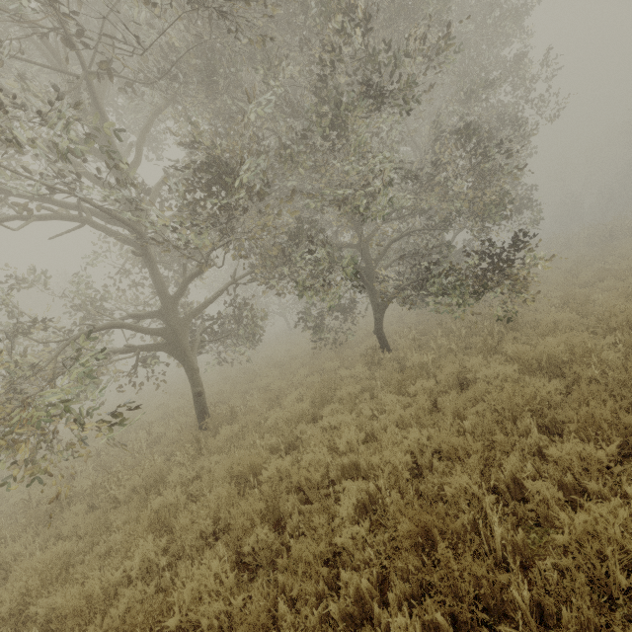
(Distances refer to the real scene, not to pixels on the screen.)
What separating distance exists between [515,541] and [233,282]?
8.60 metres

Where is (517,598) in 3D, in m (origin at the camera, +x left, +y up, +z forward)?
(-1.57, -2.20, 2.46)

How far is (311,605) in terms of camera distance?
3.01m

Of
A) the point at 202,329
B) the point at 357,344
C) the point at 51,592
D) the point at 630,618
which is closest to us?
the point at 630,618

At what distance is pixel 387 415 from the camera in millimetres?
6473

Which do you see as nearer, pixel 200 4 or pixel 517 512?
pixel 517 512

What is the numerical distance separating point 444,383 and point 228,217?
5.95m

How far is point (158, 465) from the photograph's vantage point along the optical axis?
6.67 m

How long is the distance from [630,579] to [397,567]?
5.90 ft

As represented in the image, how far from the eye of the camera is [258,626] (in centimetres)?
275

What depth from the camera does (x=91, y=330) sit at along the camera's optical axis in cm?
548

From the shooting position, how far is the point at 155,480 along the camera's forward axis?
6.48 meters

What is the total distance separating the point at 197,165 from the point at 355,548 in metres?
6.42

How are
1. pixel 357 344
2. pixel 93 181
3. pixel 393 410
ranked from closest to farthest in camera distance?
pixel 393 410 < pixel 93 181 < pixel 357 344

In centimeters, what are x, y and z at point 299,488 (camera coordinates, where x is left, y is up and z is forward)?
(28, -292, 535)

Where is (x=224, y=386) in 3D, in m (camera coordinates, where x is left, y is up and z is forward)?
(3.81, -2.94, 13.16)

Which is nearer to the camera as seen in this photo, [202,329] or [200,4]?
[200,4]

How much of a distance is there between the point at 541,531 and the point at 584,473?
79cm

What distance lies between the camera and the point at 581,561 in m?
2.55

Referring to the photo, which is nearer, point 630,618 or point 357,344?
point 630,618

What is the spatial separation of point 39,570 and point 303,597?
152 inches

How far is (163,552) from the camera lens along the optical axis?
15.1 ft

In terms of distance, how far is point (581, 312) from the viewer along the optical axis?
8.75 meters
